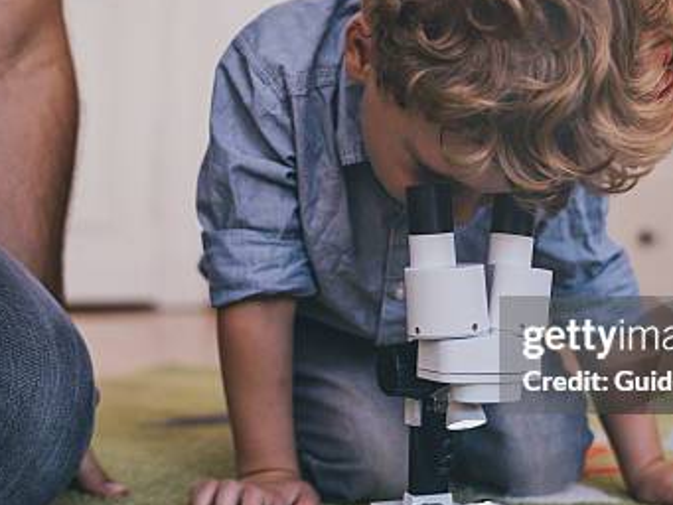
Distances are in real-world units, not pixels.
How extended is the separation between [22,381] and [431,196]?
26 cm

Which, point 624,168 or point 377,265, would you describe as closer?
point 624,168

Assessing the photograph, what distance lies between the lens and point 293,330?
0.97 meters

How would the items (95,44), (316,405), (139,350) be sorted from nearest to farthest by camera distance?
(316,405) < (139,350) < (95,44)

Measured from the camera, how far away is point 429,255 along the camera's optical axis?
2.25 feet

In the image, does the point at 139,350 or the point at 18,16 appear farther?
the point at 139,350

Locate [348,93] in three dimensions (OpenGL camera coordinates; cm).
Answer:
(1, 11, -86)

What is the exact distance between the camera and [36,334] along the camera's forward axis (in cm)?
75

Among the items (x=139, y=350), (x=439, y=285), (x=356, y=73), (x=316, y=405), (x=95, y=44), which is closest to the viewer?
(x=439, y=285)

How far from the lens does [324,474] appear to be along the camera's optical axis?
968 mm

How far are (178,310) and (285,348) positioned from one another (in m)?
1.83

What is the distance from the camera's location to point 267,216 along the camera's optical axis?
34.6 inches

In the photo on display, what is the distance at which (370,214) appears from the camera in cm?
90

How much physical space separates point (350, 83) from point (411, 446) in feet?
0.85

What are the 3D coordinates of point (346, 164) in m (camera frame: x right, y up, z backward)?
(0.01, 0.06, -0.87)

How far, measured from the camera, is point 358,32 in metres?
0.82

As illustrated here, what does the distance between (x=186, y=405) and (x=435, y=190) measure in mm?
791

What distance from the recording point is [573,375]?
89 centimetres

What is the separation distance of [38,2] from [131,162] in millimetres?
1773

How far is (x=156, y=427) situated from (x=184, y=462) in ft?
0.66

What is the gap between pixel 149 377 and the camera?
5.43 feet

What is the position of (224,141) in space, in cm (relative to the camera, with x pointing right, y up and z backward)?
(-8, 8, -89)

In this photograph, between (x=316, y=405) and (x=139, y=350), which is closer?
(x=316, y=405)
